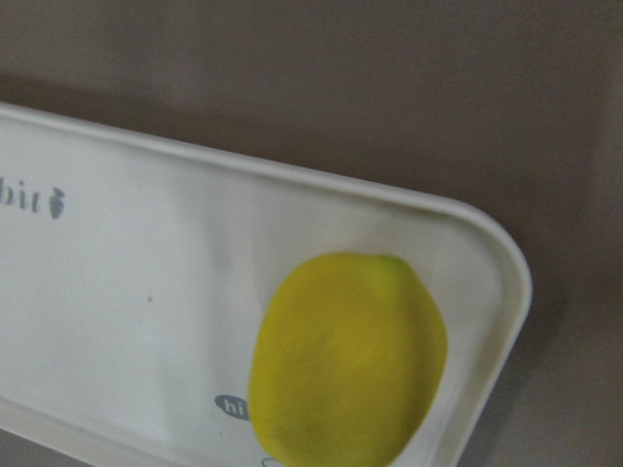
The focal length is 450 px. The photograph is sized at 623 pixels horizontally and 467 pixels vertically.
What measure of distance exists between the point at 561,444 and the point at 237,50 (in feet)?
0.657

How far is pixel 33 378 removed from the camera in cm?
27.2

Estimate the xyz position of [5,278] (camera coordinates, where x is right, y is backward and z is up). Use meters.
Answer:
(-0.161, -0.235, -0.024)

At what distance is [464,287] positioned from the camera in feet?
0.523

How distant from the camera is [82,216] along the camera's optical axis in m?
0.200

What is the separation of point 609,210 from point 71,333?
9.88 inches

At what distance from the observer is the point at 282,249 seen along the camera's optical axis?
177 millimetres

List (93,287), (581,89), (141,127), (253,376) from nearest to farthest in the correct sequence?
1. (581,89)
2. (253,376)
3. (141,127)
4. (93,287)

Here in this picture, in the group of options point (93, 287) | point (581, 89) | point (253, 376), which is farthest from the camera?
point (93, 287)

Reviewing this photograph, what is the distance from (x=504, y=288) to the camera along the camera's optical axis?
154mm

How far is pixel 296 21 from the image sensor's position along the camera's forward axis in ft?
0.455

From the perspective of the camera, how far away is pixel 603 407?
0.173 meters

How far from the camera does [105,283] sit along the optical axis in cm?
21.6

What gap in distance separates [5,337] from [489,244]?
0.268 m

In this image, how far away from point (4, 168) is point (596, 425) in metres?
0.272

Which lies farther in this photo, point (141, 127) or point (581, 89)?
point (141, 127)

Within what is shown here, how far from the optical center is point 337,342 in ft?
0.427

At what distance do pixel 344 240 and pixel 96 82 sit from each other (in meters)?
0.110

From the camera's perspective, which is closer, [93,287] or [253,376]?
[253,376]

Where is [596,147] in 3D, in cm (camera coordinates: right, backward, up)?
(8.3, -13.2, 2.5)

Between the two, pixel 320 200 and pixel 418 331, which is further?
pixel 320 200

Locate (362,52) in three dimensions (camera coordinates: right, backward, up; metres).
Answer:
(0.015, -0.137, 0.055)
